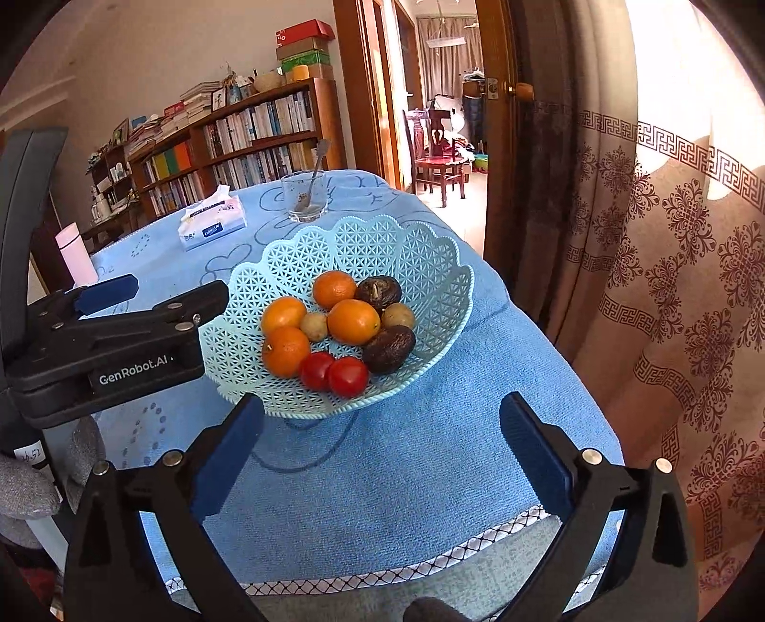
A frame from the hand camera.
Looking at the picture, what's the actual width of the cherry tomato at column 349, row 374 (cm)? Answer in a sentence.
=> The width across the cherry tomato at column 349, row 374 works out to 2.6 centimetres.
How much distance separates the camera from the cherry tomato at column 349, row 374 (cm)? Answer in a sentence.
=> The z-distance from the camera to the cherry tomato at column 349, row 374 is 18.1 centimetres.
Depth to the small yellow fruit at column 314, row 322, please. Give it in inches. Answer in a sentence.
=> Along the camera's viewing axis, the small yellow fruit at column 314, row 322 is 8.8 inches out.
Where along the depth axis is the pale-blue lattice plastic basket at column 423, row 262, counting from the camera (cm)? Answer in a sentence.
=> The range from the camera to the pale-blue lattice plastic basket at column 423, row 262 is 25.2 centimetres.
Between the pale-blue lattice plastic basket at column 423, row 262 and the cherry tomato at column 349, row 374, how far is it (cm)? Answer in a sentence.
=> A string stretched from the cherry tomato at column 349, row 374 to the pale-blue lattice plastic basket at column 423, row 262 would measure 12.3 centimetres.
